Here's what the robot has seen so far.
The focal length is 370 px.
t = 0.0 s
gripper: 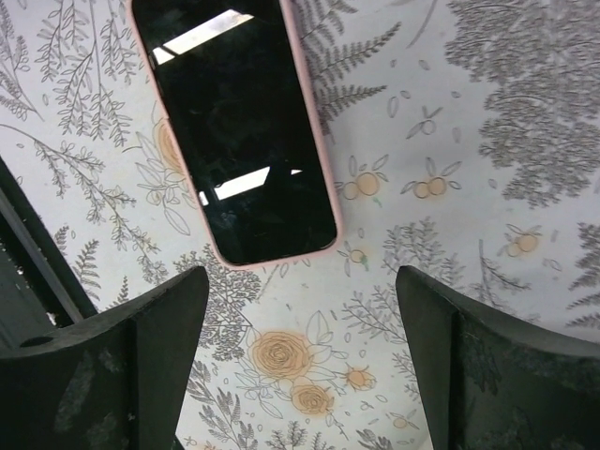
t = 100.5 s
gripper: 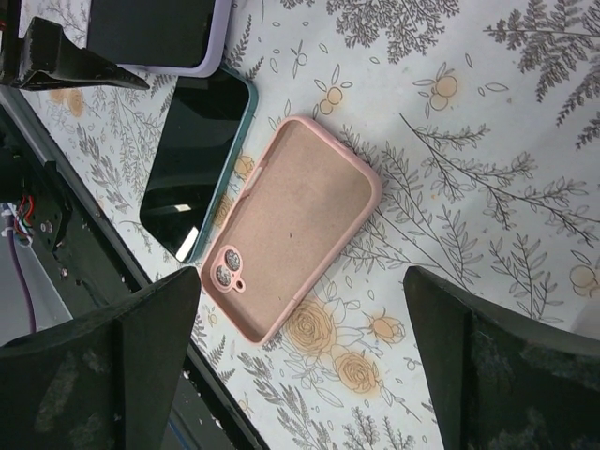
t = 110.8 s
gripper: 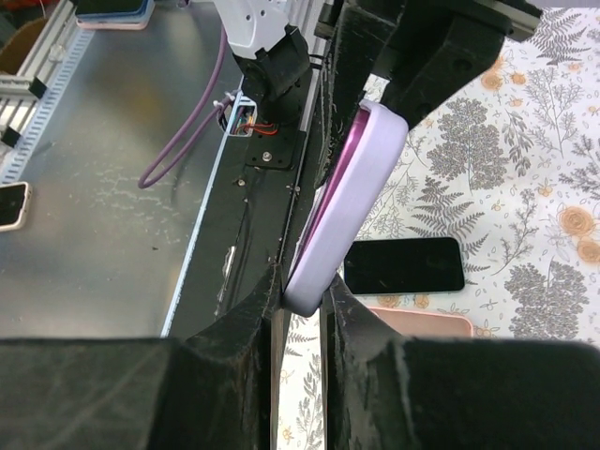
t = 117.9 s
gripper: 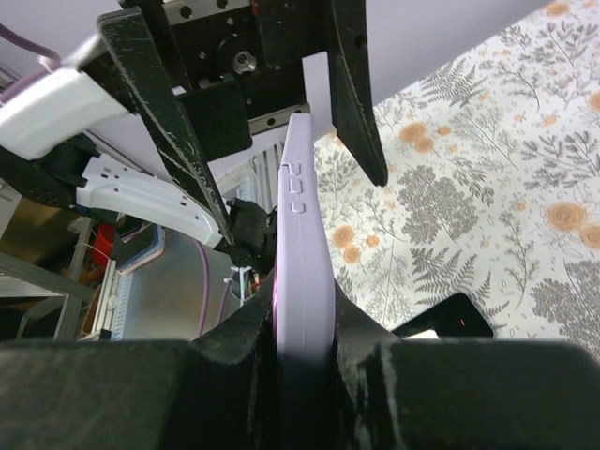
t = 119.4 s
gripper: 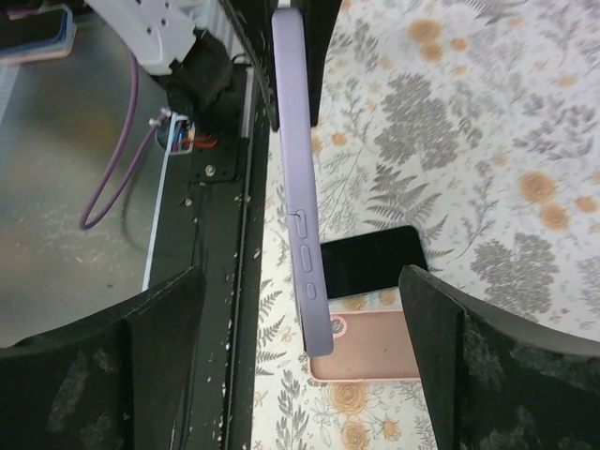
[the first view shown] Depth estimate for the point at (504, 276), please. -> 21.0 cm
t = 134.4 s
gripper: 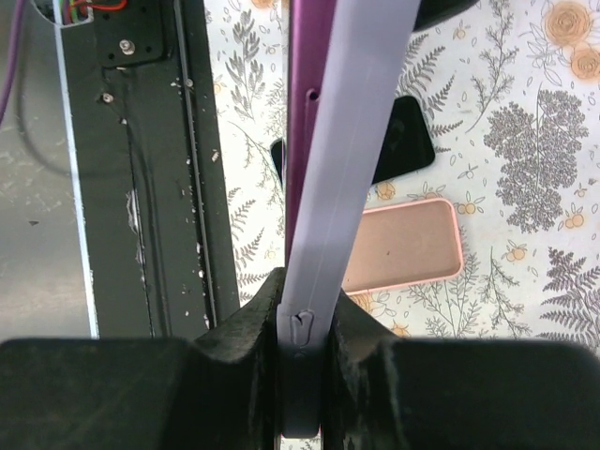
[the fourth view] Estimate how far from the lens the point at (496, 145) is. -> 53.6 cm
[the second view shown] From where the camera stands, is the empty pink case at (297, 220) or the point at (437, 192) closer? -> the point at (437, 192)
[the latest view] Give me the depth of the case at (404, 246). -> 34.5 cm
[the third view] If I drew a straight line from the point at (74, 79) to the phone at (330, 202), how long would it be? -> 76.0 cm
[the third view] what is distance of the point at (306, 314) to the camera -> 12.4 cm
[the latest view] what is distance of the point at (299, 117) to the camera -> 7.9 cm
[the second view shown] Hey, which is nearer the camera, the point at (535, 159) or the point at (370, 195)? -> the point at (535, 159)
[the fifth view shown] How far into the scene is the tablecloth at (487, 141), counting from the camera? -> 46.3 cm
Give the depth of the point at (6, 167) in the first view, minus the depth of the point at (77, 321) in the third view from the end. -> -199.1 cm
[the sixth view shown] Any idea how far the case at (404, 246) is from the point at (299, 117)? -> 28.6 cm
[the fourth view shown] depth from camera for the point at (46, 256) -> 257.7 cm
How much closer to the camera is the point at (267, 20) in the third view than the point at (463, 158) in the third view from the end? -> 14.8 cm
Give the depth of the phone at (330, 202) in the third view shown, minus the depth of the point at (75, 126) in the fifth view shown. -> -49.2 cm
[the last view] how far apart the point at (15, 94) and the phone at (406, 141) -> 40.8 cm
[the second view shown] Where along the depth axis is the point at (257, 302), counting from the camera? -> 26.1 cm
